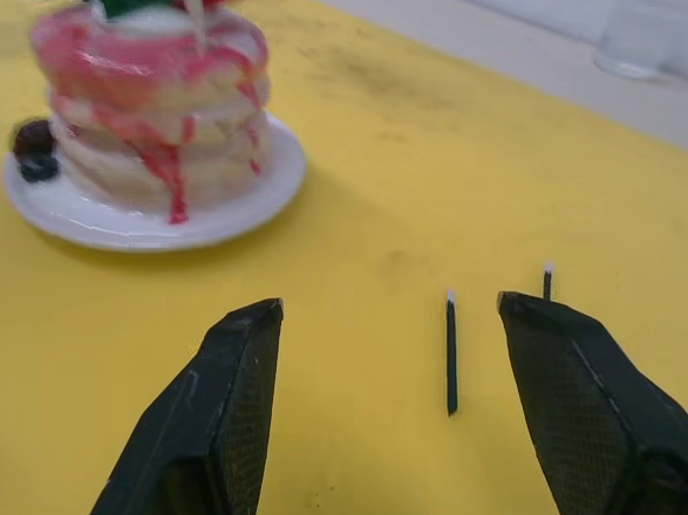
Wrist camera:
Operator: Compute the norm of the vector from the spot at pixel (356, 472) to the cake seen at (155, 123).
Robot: roughly 0.130 m
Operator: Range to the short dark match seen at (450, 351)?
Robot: roughly 0.160 m
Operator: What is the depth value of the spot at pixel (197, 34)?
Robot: roughly 0.155 m
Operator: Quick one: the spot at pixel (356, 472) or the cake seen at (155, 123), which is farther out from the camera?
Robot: the cake seen at (155, 123)
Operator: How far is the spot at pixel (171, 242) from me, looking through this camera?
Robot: roughly 0.172 m
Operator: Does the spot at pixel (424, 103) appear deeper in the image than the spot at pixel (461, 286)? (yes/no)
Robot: yes
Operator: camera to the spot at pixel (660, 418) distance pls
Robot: roughly 0.060 m
